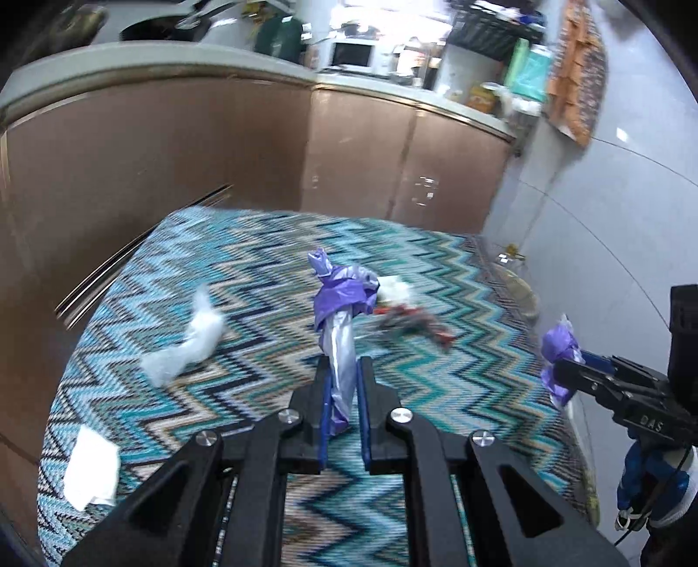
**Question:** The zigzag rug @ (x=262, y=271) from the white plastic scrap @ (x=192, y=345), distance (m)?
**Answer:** 0.149 m

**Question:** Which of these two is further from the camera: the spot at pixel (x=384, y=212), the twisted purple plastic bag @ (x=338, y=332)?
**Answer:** the spot at pixel (x=384, y=212)

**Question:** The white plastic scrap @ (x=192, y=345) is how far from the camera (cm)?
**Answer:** 20.0 cm

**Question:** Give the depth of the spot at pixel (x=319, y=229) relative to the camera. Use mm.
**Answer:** 427 mm

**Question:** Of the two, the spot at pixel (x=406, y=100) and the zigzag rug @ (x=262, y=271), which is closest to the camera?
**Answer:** the zigzag rug @ (x=262, y=271)

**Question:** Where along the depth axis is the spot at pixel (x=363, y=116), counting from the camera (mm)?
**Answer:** 971 mm

